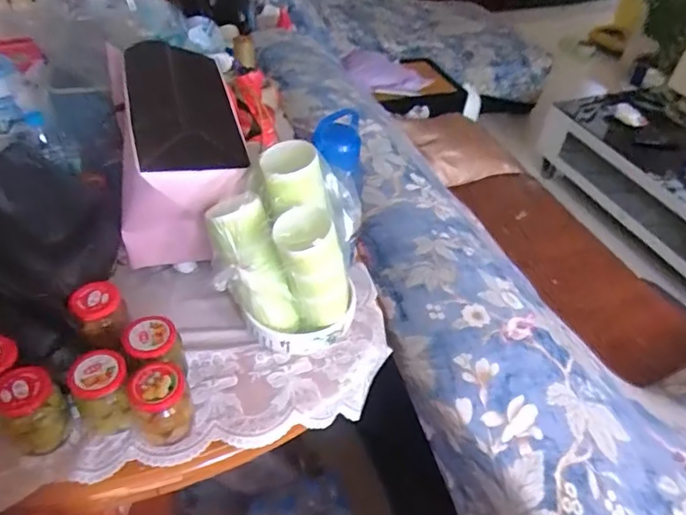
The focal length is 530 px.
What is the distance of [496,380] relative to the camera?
2.770 ft

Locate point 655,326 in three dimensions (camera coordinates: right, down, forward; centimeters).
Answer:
(91.4, 20.2, 157.1)

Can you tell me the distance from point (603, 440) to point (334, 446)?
664 millimetres

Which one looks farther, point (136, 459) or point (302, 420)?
point (302, 420)

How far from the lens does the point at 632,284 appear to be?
66.15 inches

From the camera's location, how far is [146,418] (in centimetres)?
68.7

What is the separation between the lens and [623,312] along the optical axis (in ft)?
5.32

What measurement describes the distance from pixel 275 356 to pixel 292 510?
2.074 feet

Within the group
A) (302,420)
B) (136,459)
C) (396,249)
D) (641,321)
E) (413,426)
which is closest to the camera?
(136,459)

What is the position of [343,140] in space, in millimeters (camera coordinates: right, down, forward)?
(0, -185, 835)

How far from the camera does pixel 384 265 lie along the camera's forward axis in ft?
3.44

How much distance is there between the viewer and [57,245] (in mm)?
920

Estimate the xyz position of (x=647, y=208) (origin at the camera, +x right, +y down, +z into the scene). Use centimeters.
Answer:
(127.6, -20.4, 224.4)

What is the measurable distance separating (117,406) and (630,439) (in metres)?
0.78

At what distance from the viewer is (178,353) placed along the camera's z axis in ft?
2.51

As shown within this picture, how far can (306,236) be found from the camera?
0.72m

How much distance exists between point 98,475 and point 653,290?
1.60 m

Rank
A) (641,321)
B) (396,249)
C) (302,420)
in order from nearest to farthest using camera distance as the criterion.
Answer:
1. (302,420)
2. (396,249)
3. (641,321)

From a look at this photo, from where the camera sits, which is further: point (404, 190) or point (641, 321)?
point (641, 321)

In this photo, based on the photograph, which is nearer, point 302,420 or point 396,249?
point 302,420

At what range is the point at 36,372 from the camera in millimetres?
696

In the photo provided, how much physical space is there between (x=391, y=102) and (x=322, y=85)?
0.82m

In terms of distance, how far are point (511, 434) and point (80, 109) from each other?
1.01m
